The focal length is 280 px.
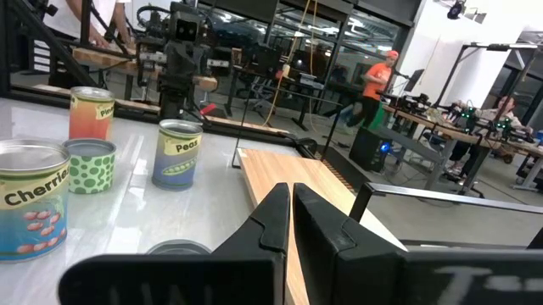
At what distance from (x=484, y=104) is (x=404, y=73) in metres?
1.341

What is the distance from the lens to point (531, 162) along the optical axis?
4.827 m

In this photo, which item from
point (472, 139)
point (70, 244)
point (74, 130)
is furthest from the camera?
point (472, 139)

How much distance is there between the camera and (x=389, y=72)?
4495mm

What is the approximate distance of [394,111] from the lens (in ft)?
11.859

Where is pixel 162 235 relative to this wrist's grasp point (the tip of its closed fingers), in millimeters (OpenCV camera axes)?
(-138, 81, 221)

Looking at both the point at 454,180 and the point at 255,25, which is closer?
the point at 454,180

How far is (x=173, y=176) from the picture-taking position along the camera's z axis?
42.9 centimetres

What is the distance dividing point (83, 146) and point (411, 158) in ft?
13.302

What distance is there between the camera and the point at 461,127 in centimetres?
311.7

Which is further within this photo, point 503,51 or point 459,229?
point 503,51

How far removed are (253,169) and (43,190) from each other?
0.285 meters

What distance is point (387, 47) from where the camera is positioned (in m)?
4.954

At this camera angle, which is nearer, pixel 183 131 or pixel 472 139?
pixel 183 131

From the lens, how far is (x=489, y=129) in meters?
2.942

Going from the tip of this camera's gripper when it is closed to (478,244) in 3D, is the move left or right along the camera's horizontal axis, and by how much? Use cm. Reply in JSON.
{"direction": "right", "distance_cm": 185.4}

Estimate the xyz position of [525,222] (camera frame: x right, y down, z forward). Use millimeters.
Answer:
(3042, 838, 3257)

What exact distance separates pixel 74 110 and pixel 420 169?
373.4 cm

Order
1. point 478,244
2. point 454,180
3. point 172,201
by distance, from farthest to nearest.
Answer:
point 454,180 > point 478,244 > point 172,201

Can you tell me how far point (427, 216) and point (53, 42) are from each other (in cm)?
305.9

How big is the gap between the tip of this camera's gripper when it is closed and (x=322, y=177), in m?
0.423

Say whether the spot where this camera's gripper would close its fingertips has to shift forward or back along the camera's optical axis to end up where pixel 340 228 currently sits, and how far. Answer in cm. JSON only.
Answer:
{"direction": "back", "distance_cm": 3.9}

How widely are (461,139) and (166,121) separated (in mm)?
3286

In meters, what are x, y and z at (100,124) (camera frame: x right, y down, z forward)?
(-0.294, -0.047, 0.481)

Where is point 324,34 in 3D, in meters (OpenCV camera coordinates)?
(0.954, -2.024, 4.756)

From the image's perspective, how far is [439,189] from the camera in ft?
10.931

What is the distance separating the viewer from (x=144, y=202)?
37.7 centimetres
